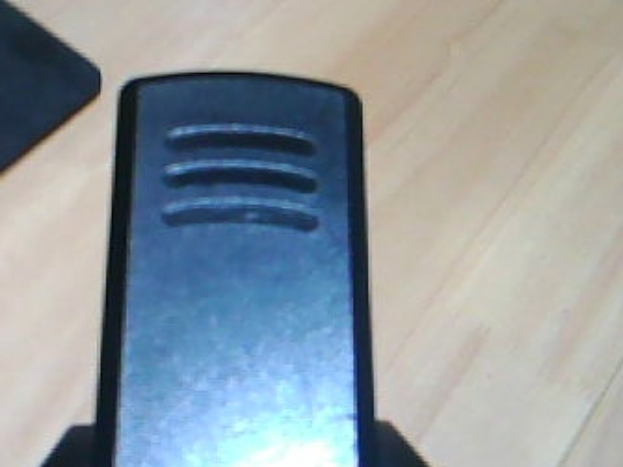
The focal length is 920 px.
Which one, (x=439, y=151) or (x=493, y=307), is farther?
(x=439, y=151)

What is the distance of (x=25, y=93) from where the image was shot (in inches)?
16.91

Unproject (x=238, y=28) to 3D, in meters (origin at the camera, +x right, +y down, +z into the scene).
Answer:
(-0.038, -0.108, 0.484)

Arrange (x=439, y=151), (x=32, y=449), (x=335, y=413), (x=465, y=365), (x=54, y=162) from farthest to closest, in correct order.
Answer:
(x=439, y=151) → (x=54, y=162) → (x=465, y=365) → (x=32, y=449) → (x=335, y=413)

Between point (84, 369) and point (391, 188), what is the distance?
16.7cm

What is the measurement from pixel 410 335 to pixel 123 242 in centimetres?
29.3

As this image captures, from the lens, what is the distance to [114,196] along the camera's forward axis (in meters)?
0.109

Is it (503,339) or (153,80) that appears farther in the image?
(503,339)

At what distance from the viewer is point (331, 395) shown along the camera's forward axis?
9.9 centimetres

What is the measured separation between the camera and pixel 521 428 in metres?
0.373

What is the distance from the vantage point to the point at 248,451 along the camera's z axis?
0.095 m

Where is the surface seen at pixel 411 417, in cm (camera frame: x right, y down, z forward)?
(4.0, 7.3, 36.8)

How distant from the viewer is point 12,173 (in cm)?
40.5

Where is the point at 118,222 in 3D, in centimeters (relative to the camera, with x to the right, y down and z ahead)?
(-2.3, -0.1, 10.7)

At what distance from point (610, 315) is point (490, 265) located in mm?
54

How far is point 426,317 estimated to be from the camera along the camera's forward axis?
1.296 feet

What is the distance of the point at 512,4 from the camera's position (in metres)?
0.517

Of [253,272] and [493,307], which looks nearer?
[253,272]

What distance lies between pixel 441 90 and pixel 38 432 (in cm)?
26.2

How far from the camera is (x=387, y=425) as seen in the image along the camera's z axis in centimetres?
11.5

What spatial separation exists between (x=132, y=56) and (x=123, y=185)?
0.370m

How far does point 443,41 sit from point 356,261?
407 millimetres

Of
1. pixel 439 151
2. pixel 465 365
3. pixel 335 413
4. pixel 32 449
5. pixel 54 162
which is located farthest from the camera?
pixel 439 151
